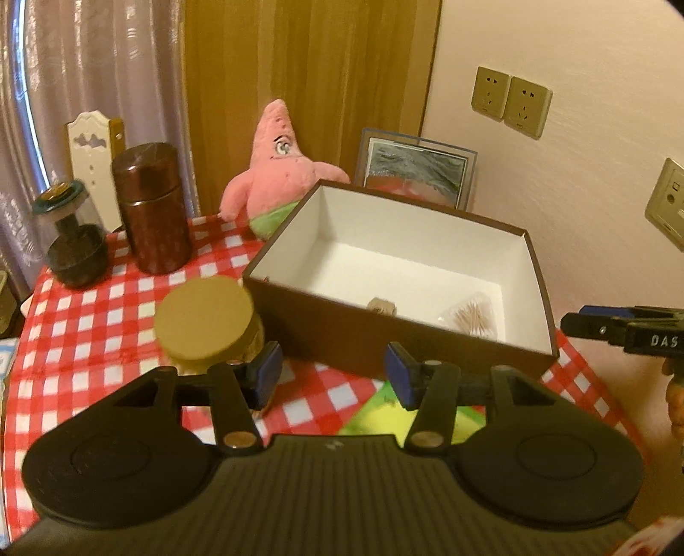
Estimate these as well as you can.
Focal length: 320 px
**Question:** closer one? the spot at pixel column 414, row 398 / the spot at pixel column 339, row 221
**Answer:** the spot at pixel column 414, row 398

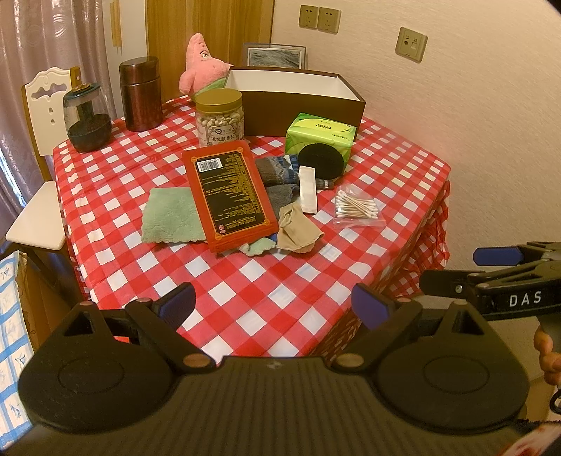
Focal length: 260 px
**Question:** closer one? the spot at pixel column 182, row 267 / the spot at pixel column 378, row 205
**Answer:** the spot at pixel column 182, row 267

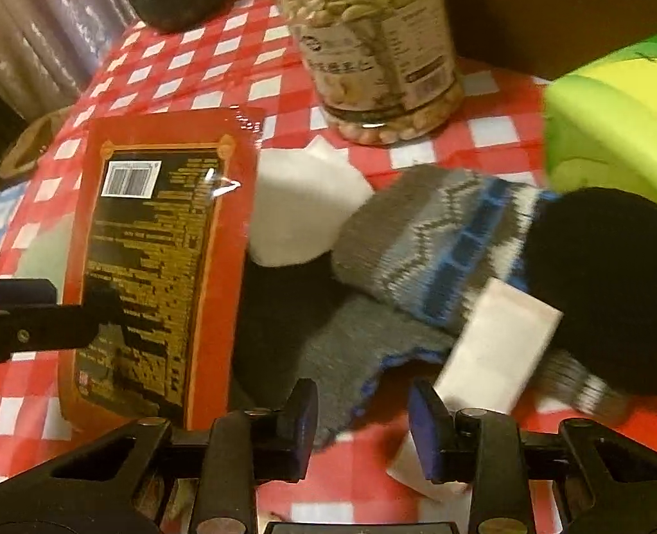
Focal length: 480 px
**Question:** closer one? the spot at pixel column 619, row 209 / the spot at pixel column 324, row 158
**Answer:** the spot at pixel column 619, row 209

